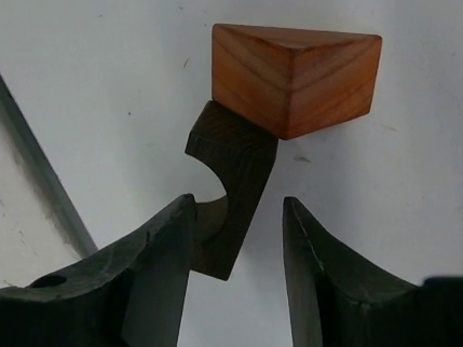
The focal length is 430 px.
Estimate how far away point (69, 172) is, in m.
0.188
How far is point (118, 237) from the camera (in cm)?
20.2
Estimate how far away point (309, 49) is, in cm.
12.5
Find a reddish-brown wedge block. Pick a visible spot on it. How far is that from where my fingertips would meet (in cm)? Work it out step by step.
Where the fingertips would meet: pixel (237, 205), depth ≈ 14.9 cm
Reddish-brown wedge block: pixel (298, 82), depth ≈ 12.7 cm
Forward = object depth − fingertip depth = 12.7 − 14.9 = -2.2 cm
Right of the fingertips ≈ 1.9 cm
Down from the fingertips ≈ -4.0 cm
Distance = √(forward² + right² + down²) = √((-2.2)² + 1.9² + (-4.0)²) = 4.9 cm
